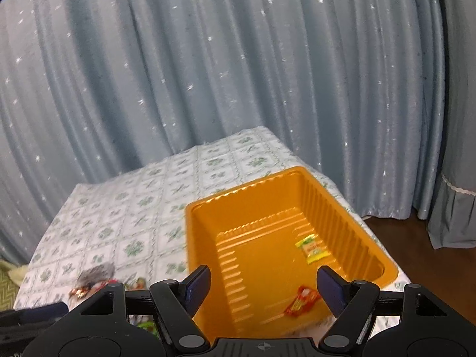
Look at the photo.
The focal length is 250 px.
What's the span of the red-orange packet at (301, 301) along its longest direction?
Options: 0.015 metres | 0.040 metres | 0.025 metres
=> 0.040 metres
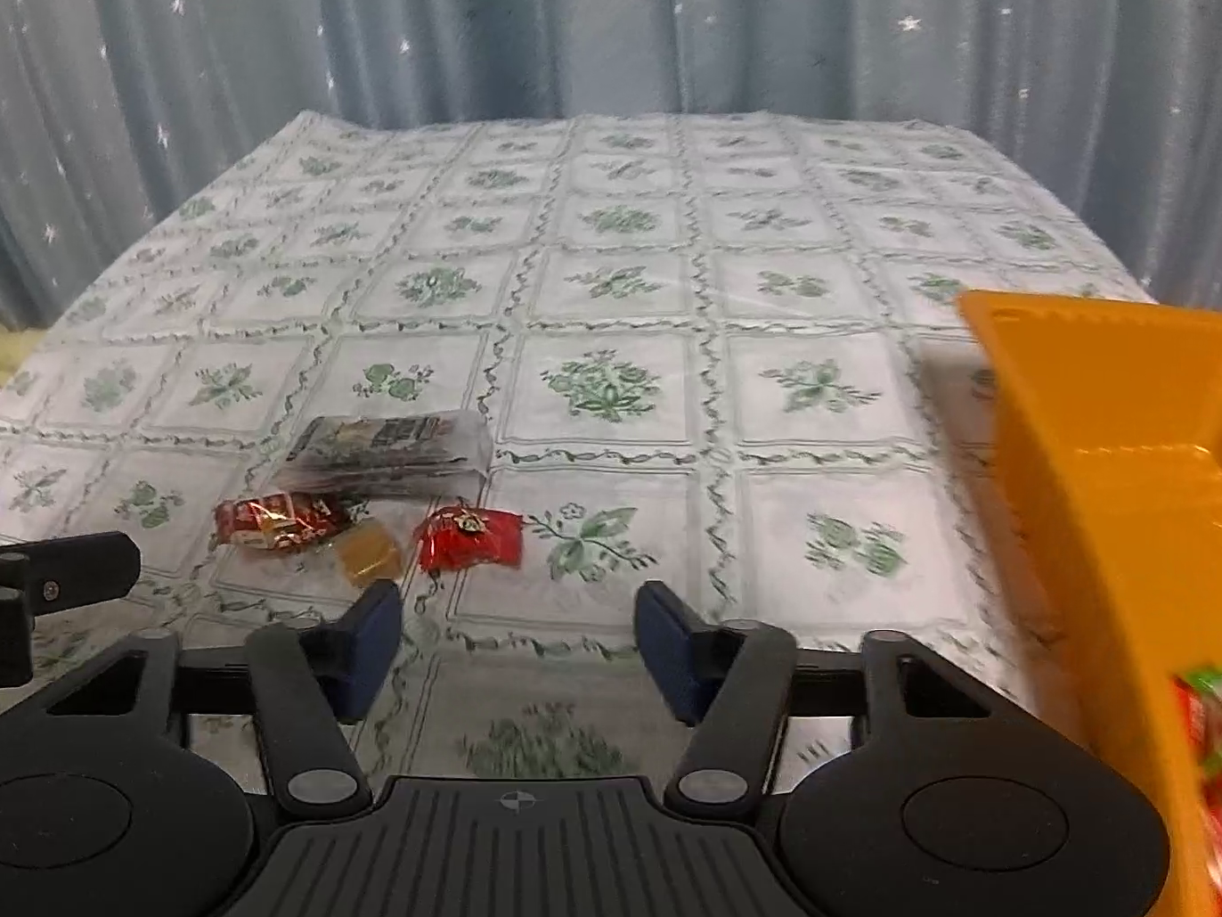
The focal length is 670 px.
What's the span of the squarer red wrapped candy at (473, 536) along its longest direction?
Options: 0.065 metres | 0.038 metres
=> 0.038 metres
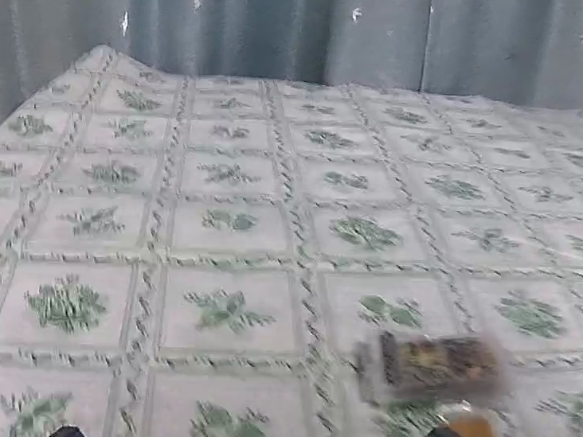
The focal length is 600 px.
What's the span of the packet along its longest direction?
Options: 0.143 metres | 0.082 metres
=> 0.082 metres
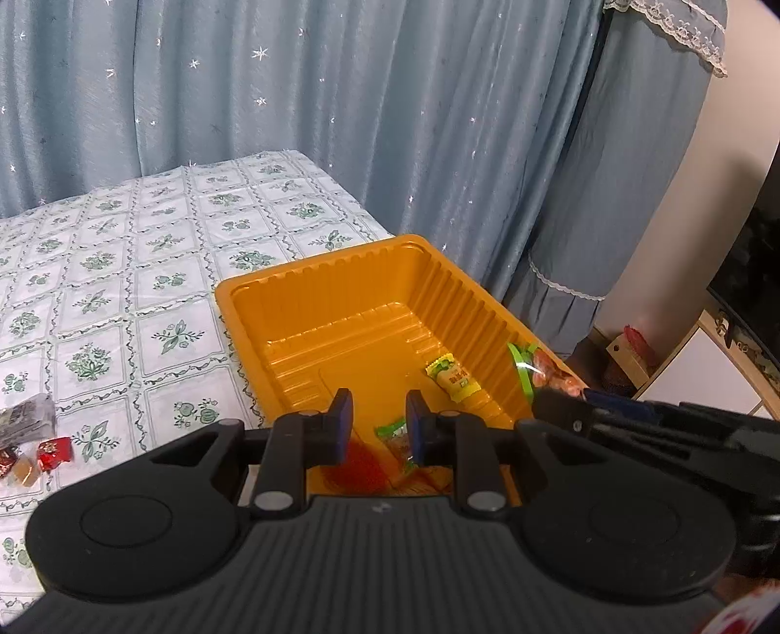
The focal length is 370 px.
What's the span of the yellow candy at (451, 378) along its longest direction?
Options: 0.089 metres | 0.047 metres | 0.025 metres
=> 0.047 metres
